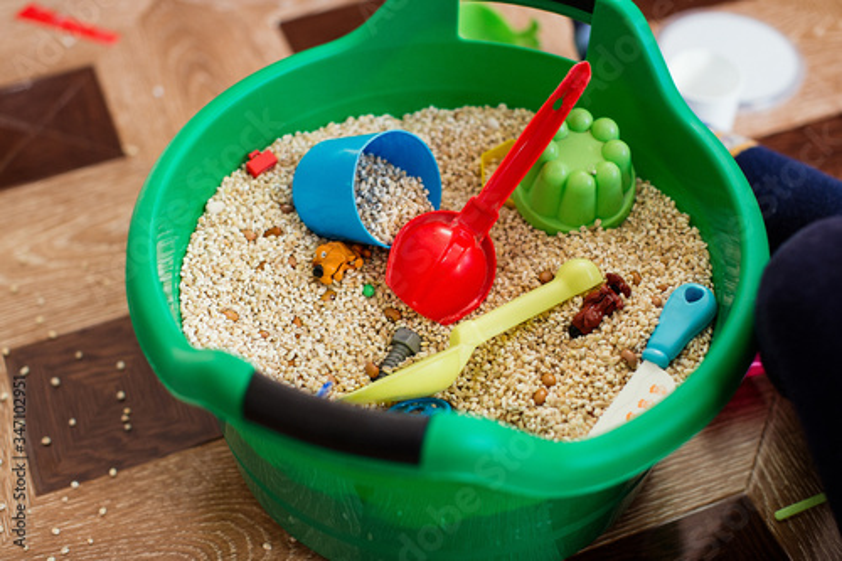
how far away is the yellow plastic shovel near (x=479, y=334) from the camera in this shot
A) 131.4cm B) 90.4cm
B

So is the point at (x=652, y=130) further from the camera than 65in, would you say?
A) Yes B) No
B

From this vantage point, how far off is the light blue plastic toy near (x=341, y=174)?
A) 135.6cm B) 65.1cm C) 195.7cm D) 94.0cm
D

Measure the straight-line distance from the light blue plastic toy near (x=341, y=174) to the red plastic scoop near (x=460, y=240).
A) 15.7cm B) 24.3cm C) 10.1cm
C

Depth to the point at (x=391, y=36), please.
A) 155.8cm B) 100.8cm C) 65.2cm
B

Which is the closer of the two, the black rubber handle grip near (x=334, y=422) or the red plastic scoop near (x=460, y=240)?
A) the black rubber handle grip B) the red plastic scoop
A

